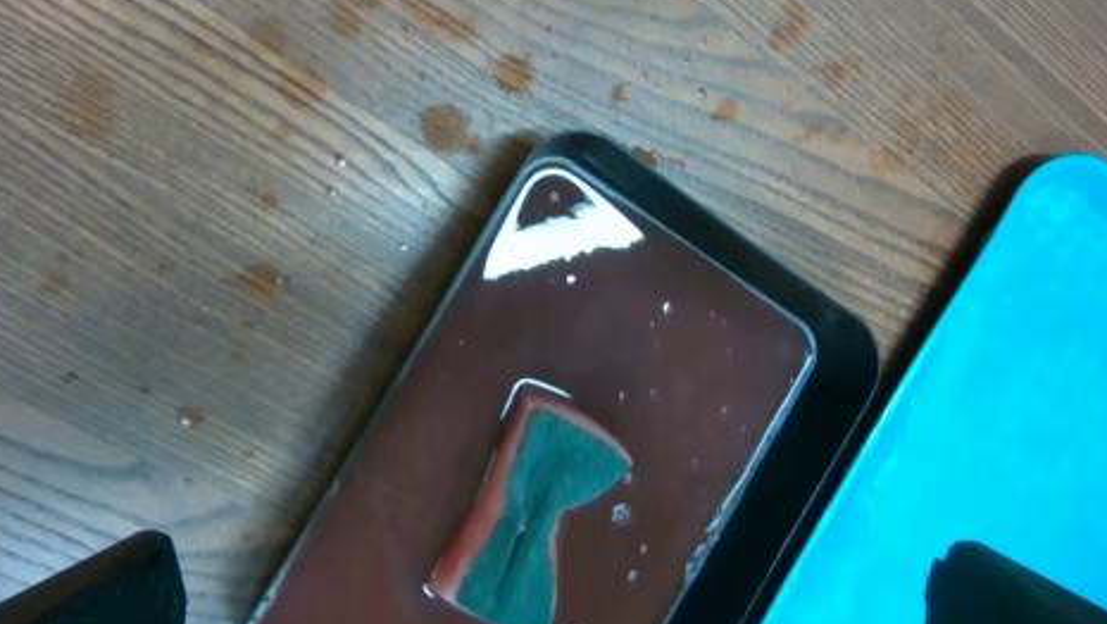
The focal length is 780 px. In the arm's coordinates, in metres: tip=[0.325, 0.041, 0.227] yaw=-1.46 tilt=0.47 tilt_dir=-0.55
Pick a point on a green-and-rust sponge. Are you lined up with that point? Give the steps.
Green-and-rust sponge: pixel (558, 463)
Spot straight below the gripper: (385, 332)
Offset right in the picture ≈ 0.067 m
Offset up in the picture ≈ -0.054 m
Picture right, in the arm's axes = (cos(yaw), sin(yaw)) = (cos(-1.46), sin(-1.46)) = (0.111, -0.994)
Picture up, in the arm's axes = (-sin(yaw), cos(yaw)) = (0.994, 0.111)
Move = offset right × picture right + offset up × picture up = 0.067 × (0.111, -0.994) + (-0.054) × (0.994, 0.111) = (-0.046, -0.073) m
New position = tip + move = (0.325, 0.041) + (-0.046, -0.073) = (0.279, -0.032) m
Distance to move = √((-0.046)² + (-0.073)²) = 0.086 m
Lined up (within 0.02 m)? 0.086 ≥ 0.02, so no
